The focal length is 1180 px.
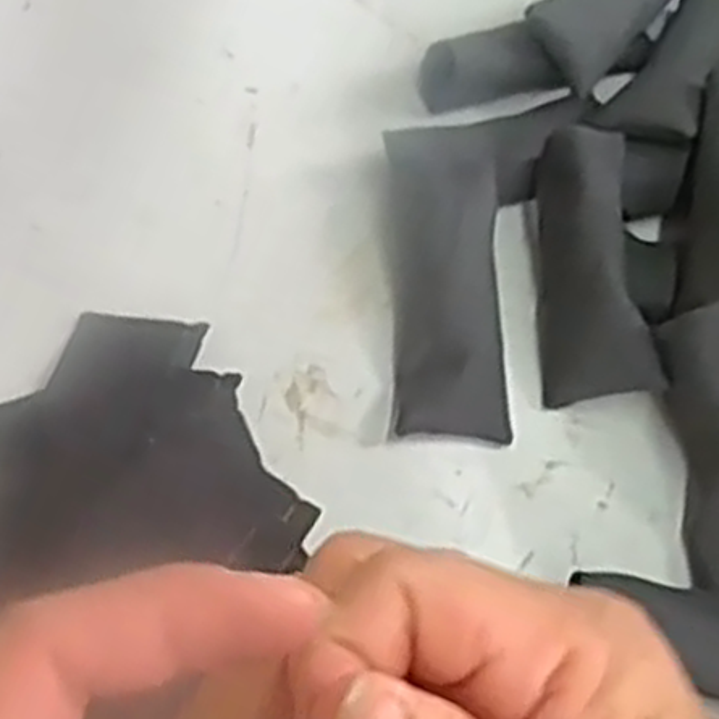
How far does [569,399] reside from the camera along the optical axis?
0.45 m

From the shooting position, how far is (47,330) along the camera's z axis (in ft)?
1.46

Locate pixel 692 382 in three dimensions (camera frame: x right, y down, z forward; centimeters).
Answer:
(11.4, 0.8, 42.7)

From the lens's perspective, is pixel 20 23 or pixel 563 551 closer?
pixel 563 551

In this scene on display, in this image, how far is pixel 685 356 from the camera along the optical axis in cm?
42.4

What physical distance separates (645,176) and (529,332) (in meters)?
0.08

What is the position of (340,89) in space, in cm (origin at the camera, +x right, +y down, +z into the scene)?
(-0.9, -11.9, 52.1)

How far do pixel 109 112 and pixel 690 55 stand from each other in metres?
0.24

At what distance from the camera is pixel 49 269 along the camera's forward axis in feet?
1.49

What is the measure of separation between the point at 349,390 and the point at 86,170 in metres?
0.15

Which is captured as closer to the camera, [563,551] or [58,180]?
[563,551]

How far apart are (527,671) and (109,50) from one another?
15.27 inches

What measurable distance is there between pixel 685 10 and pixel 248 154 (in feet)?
0.65

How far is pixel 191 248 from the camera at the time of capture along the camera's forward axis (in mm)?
468

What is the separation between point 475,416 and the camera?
1.438ft

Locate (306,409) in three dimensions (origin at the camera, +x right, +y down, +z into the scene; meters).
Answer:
(-0.020, 0.019, 0.441)

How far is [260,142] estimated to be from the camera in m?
0.50

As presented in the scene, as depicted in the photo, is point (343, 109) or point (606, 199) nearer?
point (606, 199)

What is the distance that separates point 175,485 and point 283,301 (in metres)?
0.10

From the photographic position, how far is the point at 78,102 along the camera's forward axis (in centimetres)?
49.5

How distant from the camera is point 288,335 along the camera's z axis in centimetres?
45.5
